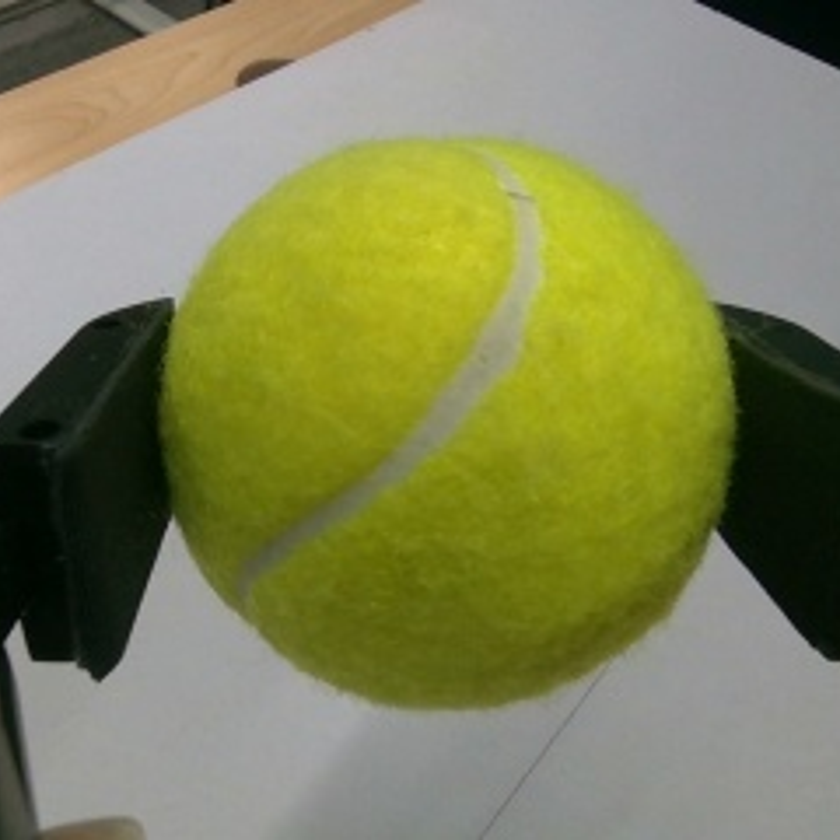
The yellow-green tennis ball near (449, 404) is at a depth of 7.3 cm.
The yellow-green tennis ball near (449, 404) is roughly 6.6 cm across.
